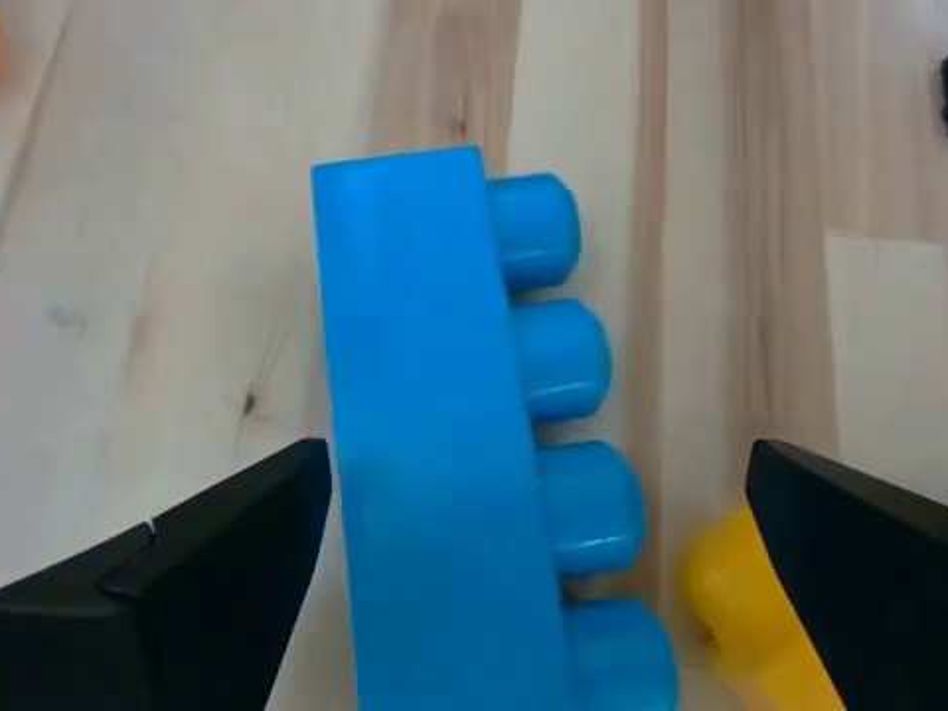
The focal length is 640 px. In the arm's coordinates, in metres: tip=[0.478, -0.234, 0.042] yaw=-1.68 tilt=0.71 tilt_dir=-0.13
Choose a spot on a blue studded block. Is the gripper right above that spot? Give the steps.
Blue studded block: at (467, 435)
Spot straight below the gripper: (539, 487)
Error right in the picture ≈ -0.014 m
Error up in the picture ≈ 0.010 m
Picture right, in the arm's axes = (cos(yaw), sin(yaw)) = (cos(-1.68), sin(-1.68)) = (-0.109, -0.994)
Picture up, in the arm's axes = (-sin(yaw), cos(yaw)) = (0.994, -0.109)
Move = error right × picture right + error up × picture up = -0.014 × (-0.109, -0.994) + 0.010 × (0.994, -0.109) = (0.011, 0.013) m
New position = tip + move = (0.478, -0.234) + (0.011, 0.013) = (0.489, -0.221) m
Length of the move = √(0.011² + 0.013²) = 0.017 m
Lined up (within 0.02 m)? 0.017 < 0.02, so yes
